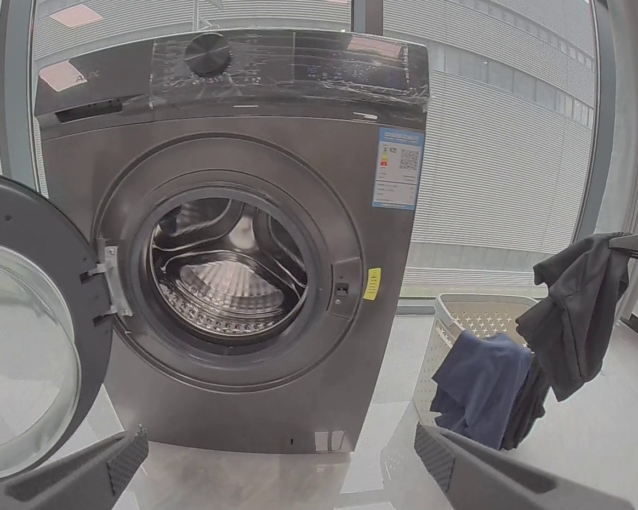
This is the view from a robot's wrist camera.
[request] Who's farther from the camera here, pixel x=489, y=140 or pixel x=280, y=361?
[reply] pixel x=489, y=140
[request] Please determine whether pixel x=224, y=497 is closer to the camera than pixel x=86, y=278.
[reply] Nope.
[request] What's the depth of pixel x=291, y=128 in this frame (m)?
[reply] 0.357
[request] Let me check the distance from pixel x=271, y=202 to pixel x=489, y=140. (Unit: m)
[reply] 1.263
